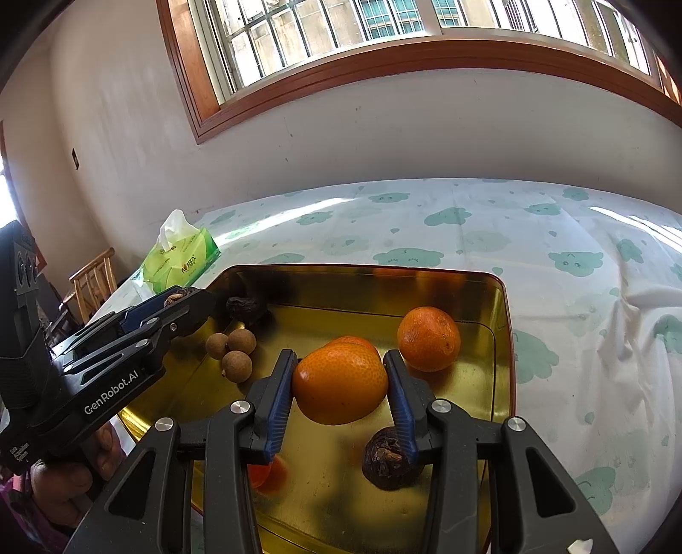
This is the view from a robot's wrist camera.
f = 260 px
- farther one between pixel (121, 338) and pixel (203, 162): Pixel (203, 162)
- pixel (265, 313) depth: 248 millimeters
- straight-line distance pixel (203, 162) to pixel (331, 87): 535 millimeters
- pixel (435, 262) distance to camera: 249 millimeters
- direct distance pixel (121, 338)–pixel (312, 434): 126 millimeters
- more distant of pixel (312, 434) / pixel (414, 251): Pixel (414, 251)
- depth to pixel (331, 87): 461 millimeters
